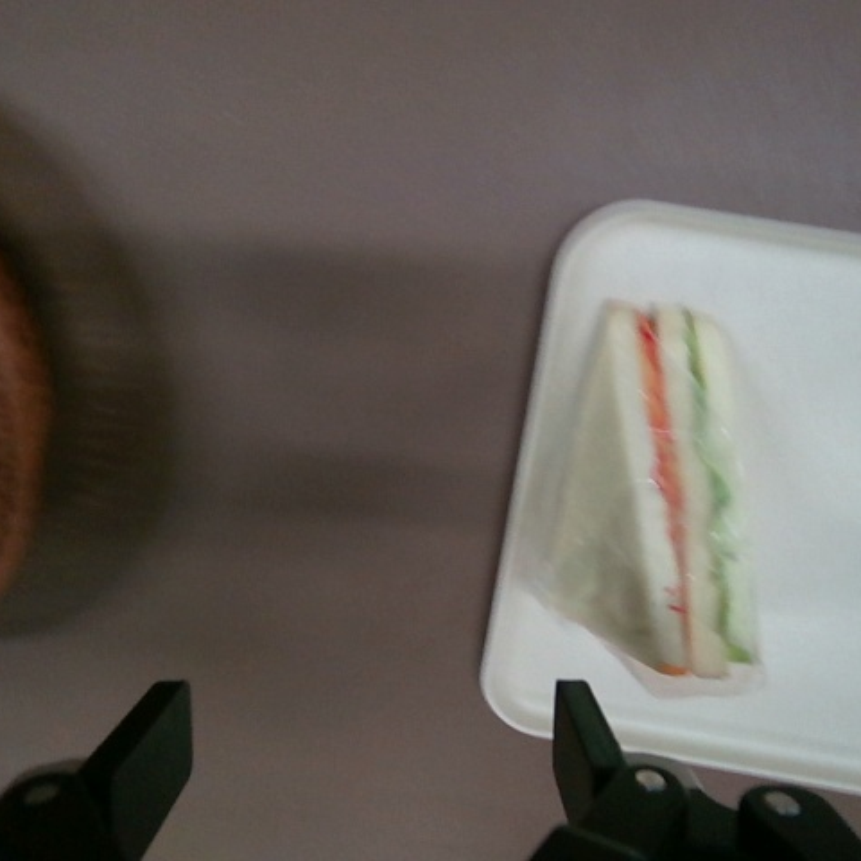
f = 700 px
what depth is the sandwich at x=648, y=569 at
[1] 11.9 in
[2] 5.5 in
[1] 11.9 in
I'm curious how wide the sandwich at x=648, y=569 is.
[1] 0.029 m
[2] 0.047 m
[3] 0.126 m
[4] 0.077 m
[4] 0.077 m
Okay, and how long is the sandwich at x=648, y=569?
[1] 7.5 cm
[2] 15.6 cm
[2] 15.6 cm
